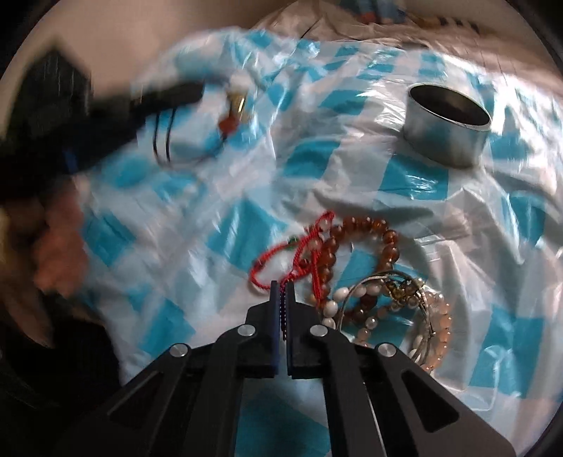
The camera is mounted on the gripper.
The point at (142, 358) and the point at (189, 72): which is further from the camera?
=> The point at (189, 72).
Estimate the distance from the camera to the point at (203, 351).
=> 70 millimeters.
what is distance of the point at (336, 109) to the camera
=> 228 millimeters.
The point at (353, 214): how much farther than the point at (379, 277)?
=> 40 millimeters.
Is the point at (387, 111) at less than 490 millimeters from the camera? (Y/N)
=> Y.
